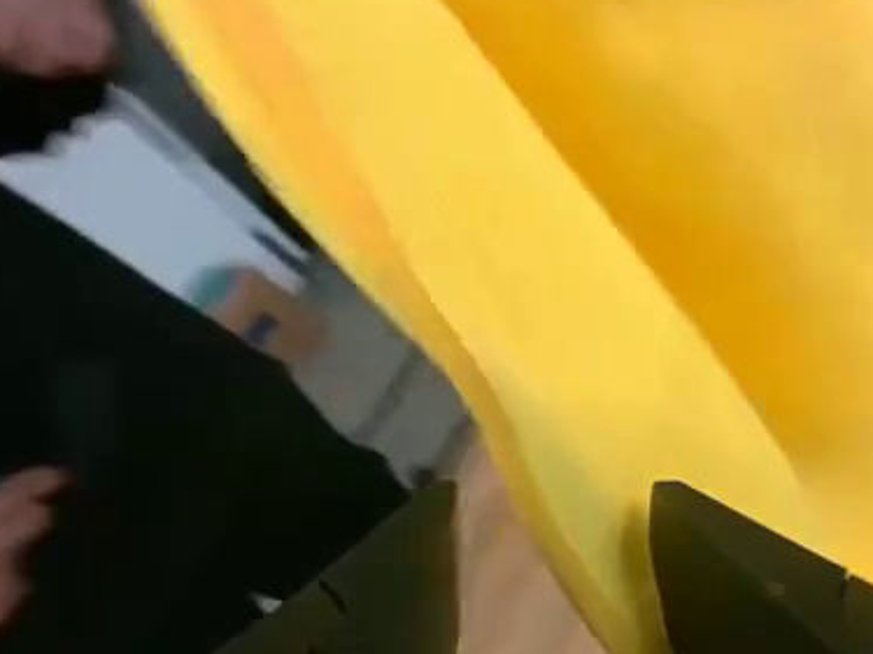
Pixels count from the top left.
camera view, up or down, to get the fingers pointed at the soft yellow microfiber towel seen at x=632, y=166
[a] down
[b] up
b
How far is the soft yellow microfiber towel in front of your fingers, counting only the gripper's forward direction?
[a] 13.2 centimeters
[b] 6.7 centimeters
b
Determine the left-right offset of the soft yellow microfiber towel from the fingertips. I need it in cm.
Right: 1.6 centimeters.
